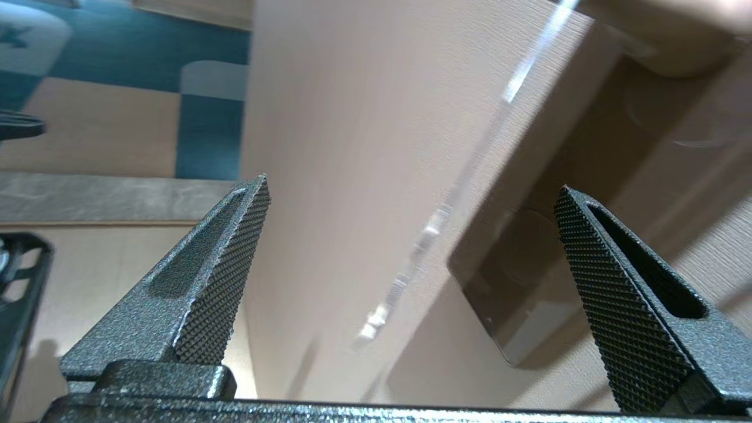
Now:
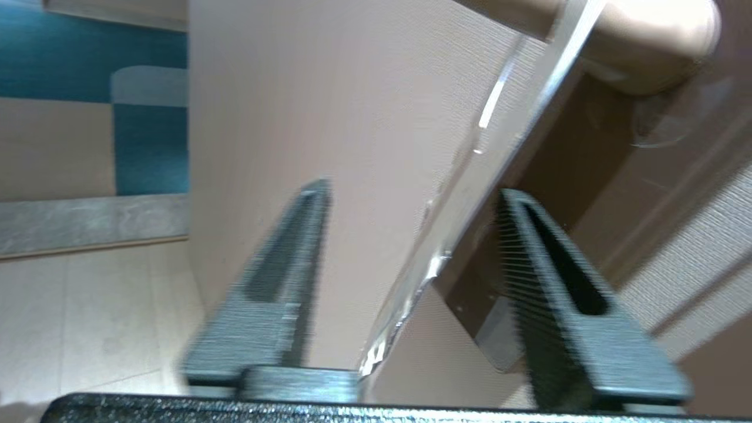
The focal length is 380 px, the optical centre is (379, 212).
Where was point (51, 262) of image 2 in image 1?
[112, 233]
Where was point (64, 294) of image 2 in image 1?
[120, 263]
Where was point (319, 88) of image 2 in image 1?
[364, 79]
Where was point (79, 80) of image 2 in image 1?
[153, 71]
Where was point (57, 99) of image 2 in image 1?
[133, 87]
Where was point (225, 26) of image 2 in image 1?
[285, 22]
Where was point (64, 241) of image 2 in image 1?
[125, 215]
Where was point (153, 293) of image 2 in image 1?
hidden
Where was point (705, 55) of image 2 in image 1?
[749, 32]
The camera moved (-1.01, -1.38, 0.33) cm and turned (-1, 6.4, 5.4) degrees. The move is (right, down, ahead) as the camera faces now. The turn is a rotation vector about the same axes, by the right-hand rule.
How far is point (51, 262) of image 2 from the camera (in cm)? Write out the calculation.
Same point in image 1: (112, 233)
Lens distortion: small
With the camera's turn undone = (112, 233) rotated by (1, -6.4, -5.4) degrees = (47, 257)
Shift in y = 257 - 262 = -5 px, too small to triangulate
Estimated depth: about 103.3 cm
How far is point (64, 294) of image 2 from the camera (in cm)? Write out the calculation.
Same point in image 1: (120, 263)
Lens distortion: small
With the camera's turn undone = (120, 263) rotated by (1, -6.4, -5.4) degrees = (60, 289)
Shift in y = 289 - 294 = -5 px, too small to triangulate
Estimated depth: about 98.3 cm
